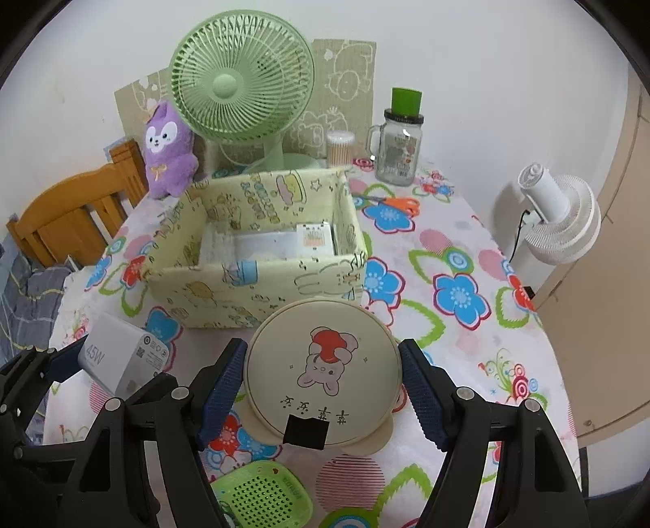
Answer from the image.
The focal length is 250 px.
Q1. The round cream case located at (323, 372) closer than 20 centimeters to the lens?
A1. Yes.

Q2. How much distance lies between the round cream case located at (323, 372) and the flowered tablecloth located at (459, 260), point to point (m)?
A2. 0.289 meters.

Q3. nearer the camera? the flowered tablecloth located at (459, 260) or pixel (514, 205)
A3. The flowered tablecloth located at (459, 260).

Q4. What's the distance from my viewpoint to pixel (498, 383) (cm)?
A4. 19.9 centimeters.

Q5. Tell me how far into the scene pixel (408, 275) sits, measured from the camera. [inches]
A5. 11.7 inches.

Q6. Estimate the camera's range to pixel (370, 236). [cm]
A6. 34.4 centimeters.

